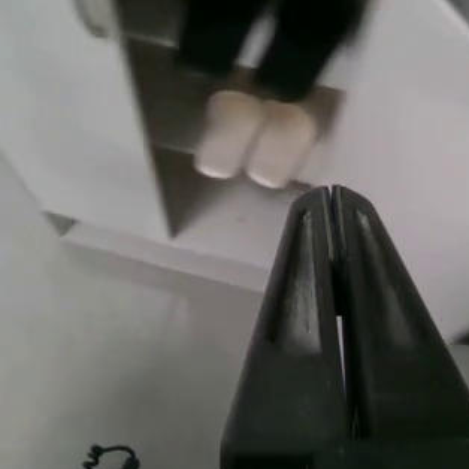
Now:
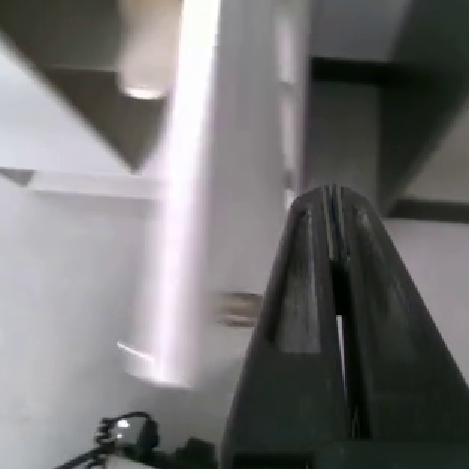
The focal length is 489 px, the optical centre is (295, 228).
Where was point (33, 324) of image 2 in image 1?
[36, 363]
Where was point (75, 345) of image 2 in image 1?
[70, 389]
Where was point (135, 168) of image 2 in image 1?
[174, 233]
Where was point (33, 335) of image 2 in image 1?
[33, 373]
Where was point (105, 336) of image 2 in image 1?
[100, 386]
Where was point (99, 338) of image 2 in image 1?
[94, 386]
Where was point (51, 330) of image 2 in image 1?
[51, 371]
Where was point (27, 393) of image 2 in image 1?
[10, 430]
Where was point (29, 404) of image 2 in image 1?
[8, 441]
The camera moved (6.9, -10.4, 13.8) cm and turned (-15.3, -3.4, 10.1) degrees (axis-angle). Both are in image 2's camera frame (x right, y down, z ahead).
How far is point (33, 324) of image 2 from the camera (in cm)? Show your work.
Match in image 1: (36, 363)
Lens distortion: small
With the camera's turn undone = (36, 363) rotated by (15.3, 3.4, -10.1) degrees = (97, 265)
Disparity in x = 97 − 33 = 64 px
Pixels from centre = 97 − 295 = -198 px
Depth = (focal length × move right − pixels from centre × move ahead) ÷ disparity = (489 × 6.9 − (-198) × 13.8) ÷ 64 = (3374.1 − (-2732.4)) ÷ 64 = 6106.5 ÷ 64 = 95.4 cm
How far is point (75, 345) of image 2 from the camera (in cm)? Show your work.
Match in image 1: (70, 389)
Lens distortion: small
With the camera's turn undone = (70, 389) rotated by (15.3, 3.4, -10.1) degrees = (134, 283)
Disparity in y = 283 − 345 = -62 px
Pixels from centre = 283 − 228 = 55 px
Depth = (focal length × move down − pixels from centre × move ahead) ÷ disparity = (489 × (-10.4) − 55 × 13.8) ÷ (-62) = (-5085.6 − 759) ÷ (-62) = -5844.6 ÷ (-62) = 94.3 cm
